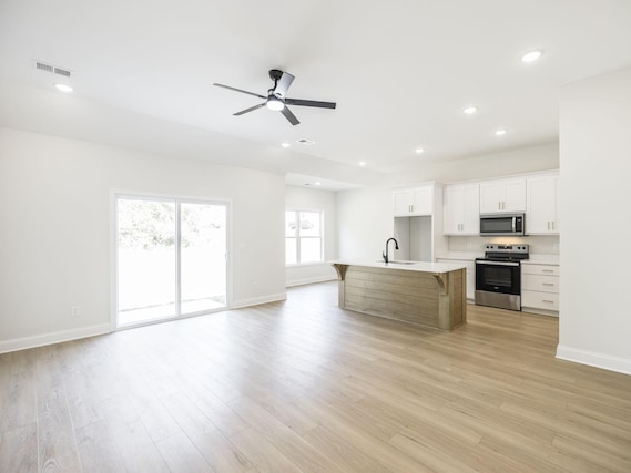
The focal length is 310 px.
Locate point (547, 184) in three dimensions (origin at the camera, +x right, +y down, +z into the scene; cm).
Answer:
(390, -87, 502)

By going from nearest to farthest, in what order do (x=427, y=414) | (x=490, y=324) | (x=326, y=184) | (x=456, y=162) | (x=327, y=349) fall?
(x=427, y=414), (x=327, y=349), (x=490, y=324), (x=456, y=162), (x=326, y=184)

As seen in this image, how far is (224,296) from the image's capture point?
586 centimetres

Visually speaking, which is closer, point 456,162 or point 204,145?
point 204,145

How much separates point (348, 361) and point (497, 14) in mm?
3293

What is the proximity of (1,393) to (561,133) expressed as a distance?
19.4ft

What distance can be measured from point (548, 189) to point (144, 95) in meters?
6.06

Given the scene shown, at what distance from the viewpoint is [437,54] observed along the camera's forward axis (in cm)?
271

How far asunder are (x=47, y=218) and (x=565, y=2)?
570 centimetres

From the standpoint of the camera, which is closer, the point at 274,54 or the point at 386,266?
the point at 274,54

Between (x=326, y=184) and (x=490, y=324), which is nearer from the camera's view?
(x=490, y=324)

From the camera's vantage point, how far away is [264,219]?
6.34 metres

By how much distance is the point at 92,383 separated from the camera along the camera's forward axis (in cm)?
298

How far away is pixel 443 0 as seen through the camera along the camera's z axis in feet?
6.77

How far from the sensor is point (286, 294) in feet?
22.9

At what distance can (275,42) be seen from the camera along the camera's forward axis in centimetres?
259

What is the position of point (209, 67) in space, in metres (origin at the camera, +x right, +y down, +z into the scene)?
(-1.00, -1.61, 2.99)

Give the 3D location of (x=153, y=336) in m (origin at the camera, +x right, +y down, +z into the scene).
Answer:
(-2.21, 1.37, 4.35)

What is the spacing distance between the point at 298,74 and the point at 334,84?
1.37 ft

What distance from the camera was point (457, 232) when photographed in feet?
20.3

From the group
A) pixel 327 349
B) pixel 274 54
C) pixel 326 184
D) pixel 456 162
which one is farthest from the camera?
pixel 326 184

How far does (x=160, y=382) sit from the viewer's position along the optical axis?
9.78 ft

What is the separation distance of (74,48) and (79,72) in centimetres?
46
